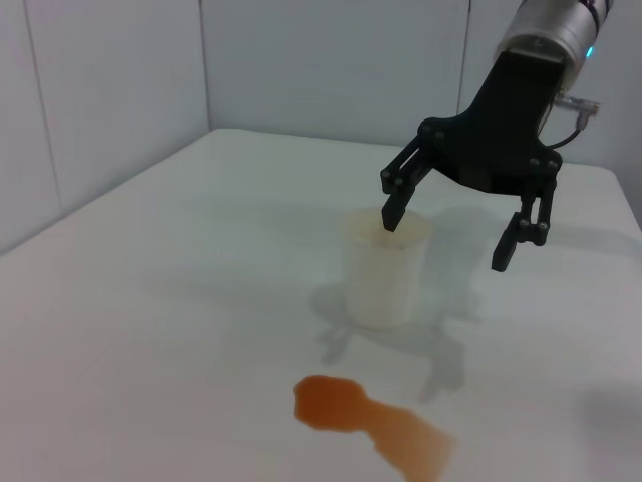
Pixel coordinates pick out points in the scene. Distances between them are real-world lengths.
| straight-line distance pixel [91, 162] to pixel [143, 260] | 18.5 centimeters |
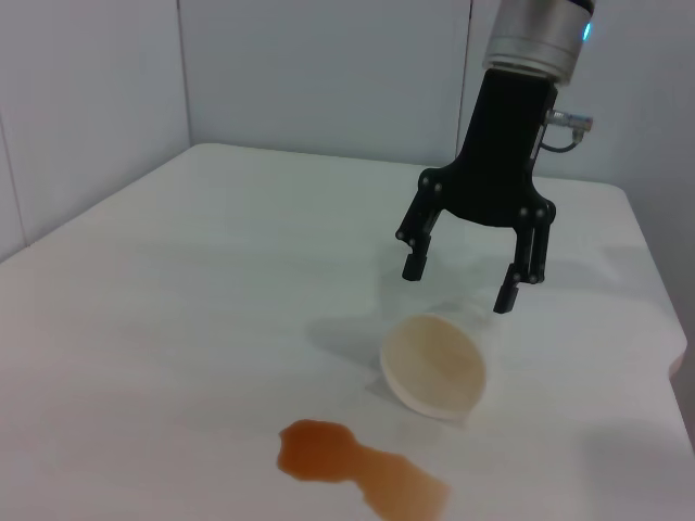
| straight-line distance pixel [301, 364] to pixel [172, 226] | 28.1 centimeters |
